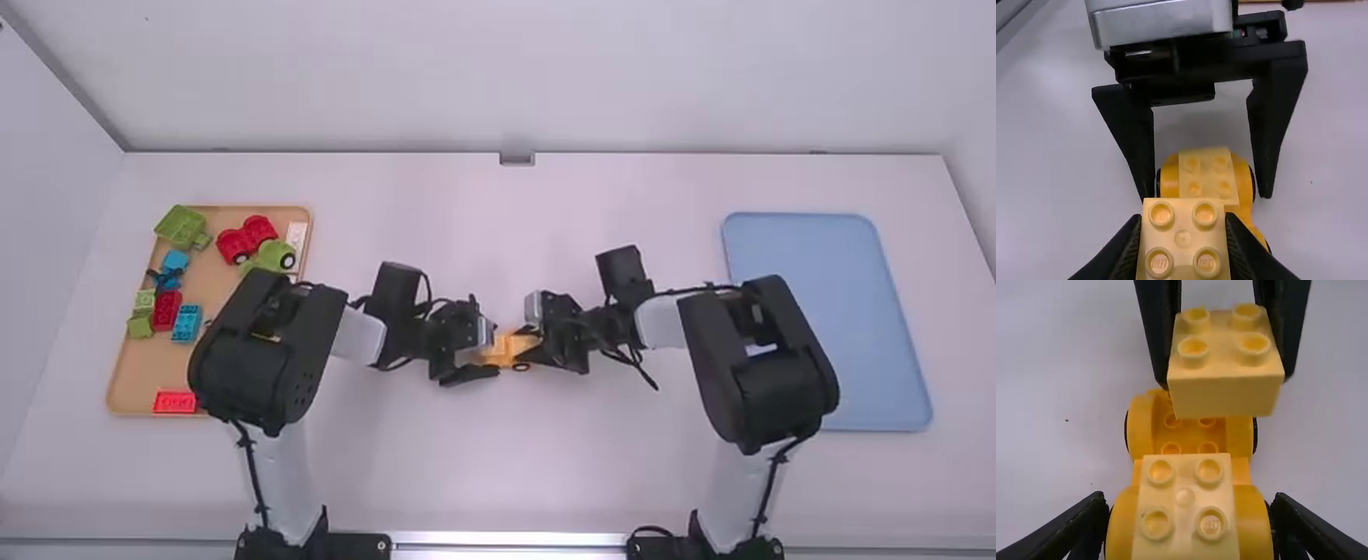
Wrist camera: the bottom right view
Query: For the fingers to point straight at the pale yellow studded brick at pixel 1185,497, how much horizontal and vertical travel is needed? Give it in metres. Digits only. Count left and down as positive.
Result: [0.001, -0.019]
